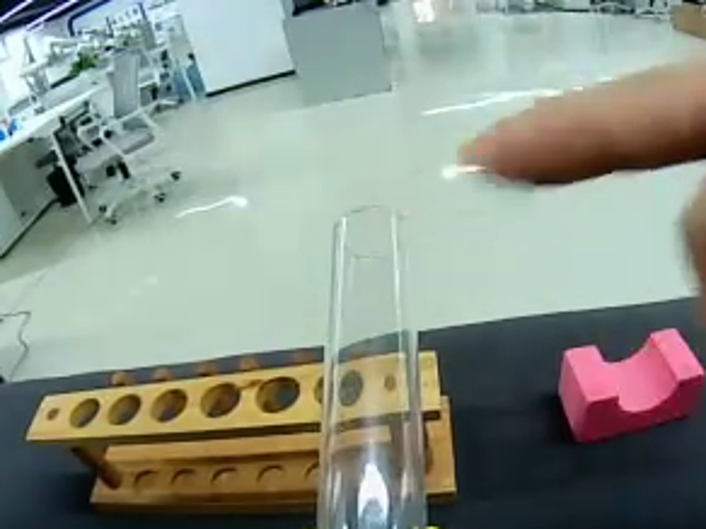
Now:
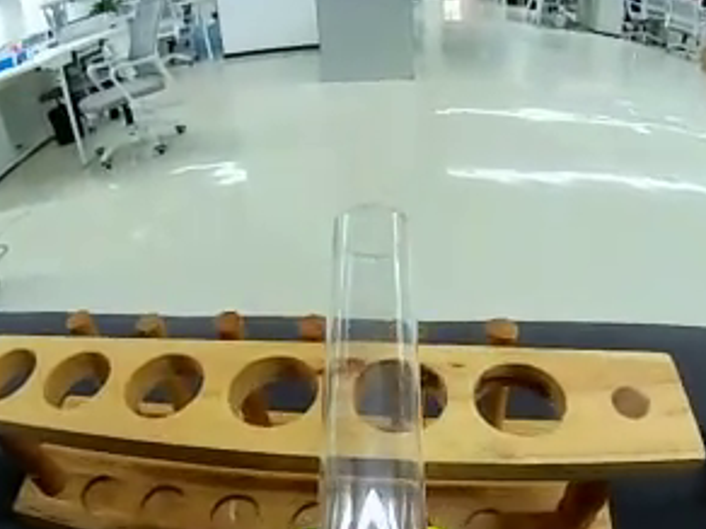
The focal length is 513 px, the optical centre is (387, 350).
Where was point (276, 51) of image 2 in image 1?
[256, 83]
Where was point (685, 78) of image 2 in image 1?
[658, 40]
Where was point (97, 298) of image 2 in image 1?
[126, 348]
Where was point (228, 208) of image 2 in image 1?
[233, 243]
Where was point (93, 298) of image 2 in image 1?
[121, 349]
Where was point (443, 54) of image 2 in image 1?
[420, 56]
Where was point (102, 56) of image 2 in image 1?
[90, 116]
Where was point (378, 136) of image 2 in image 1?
[365, 152]
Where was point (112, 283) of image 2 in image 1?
[136, 331]
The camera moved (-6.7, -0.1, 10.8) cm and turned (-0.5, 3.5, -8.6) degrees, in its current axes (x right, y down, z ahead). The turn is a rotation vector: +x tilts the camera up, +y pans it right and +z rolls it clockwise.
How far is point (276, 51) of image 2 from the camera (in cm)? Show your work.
Match in image 1: (256, 83)
Lens distortion: too large to triangulate
Estimated depth ~ 433.6 cm
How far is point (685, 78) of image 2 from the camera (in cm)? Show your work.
Match in image 1: (658, 40)
Lens distortion: too large to triangulate
Estimated depth ~ 398.0 cm
